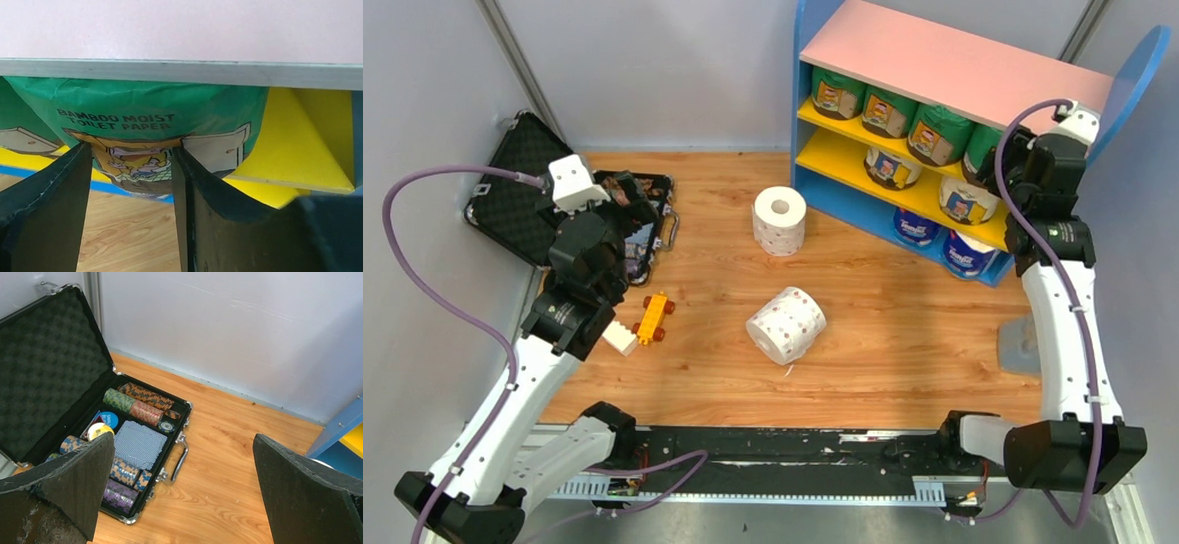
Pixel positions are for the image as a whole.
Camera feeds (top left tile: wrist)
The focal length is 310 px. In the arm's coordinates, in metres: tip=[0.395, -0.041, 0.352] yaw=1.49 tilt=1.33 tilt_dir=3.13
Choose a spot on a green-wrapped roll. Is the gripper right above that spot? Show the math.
Green-wrapped roll: pixel (150, 115)
Where the gripper would land: (129, 151)
Offset right in the picture ≈ 0.023 m
Offset up in the picture ≈ -0.005 m (measured in the arm's xy plane; from this camera angle, the point appears above the landing spot)
Picture right, in the arm's axes = (cos(yaw), sin(yaw)) = (cos(1.49), sin(1.49)) = (0.081, 0.997)
Picture up, in the arm's axes = (-sin(yaw), cos(yaw)) = (-0.997, 0.081)
Move = offset right * picture right + offset up * picture up = 0.023 * (0.081, 0.997) + (-0.005) * (-0.997, 0.081) = (0.007, 0.023) m
Goal = tip + move = (0.395, -0.041) + (0.007, 0.023) = (0.402, -0.018) m
Length of the move = sqrt(0.007^2 + 0.023^2) = 0.024 m
Lined up (within 0.02 m)? 0.024 >= 0.02, so no
